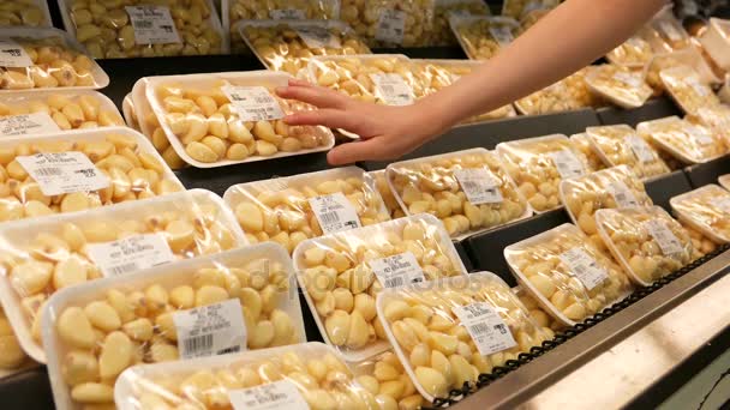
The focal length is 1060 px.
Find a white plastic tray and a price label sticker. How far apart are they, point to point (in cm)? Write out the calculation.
White plastic tray: pixel (208, 83), depth ≈ 93.9 cm
Price label sticker: pixel (64, 173), depth ≈ 79.2 cm
Gap across the image ≈ 12.0 cm
Depth gap = 93.9 − 79.2 = 14.7 cm
Distance = √(gap across the image² + depth gap²) = √(12.0² + 14.7²) = 19.0 cm
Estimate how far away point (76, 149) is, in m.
0.821
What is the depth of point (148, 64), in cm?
98.1
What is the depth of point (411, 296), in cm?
81.6
